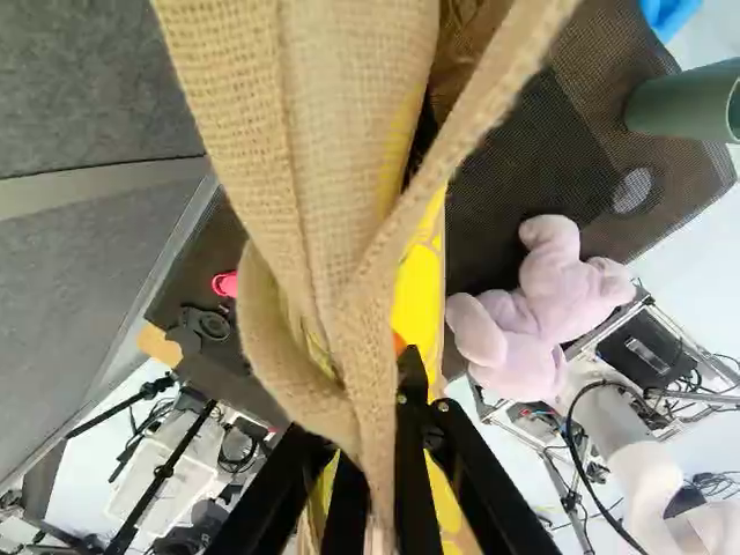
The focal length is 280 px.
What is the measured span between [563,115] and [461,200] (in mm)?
179

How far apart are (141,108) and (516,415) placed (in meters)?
1.078

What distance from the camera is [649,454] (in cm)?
53.3

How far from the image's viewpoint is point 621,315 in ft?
2.060

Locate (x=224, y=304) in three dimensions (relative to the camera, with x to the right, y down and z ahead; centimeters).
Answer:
(-32.2, 3.3, 57.7)

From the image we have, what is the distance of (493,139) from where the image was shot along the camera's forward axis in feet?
1.348

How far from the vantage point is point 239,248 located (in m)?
0.517

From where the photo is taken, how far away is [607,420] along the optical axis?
619mm

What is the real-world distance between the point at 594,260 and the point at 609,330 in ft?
0.998

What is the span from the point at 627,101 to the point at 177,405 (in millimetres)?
1248

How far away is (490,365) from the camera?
15.67 inches

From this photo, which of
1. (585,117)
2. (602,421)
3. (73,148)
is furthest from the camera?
(602,421)

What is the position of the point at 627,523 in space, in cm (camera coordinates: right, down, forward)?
(46.2, 43.5, 48.7)

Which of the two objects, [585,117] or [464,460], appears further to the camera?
[585,117]

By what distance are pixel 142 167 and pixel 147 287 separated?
1.148ft

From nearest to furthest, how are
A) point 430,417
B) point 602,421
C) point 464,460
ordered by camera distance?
point 464,460
point 430,417
point 602,421

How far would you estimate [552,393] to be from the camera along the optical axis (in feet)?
1.333

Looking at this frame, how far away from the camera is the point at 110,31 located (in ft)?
0.568

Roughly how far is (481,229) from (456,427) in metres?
0.417

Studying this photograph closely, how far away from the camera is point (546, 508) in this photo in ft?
6.491

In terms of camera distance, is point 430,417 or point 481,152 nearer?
point 430,417

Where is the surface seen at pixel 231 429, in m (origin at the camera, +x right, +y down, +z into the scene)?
(-0.545, 0.523, 1.022)

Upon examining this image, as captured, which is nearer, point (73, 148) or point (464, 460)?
point (464, 460)
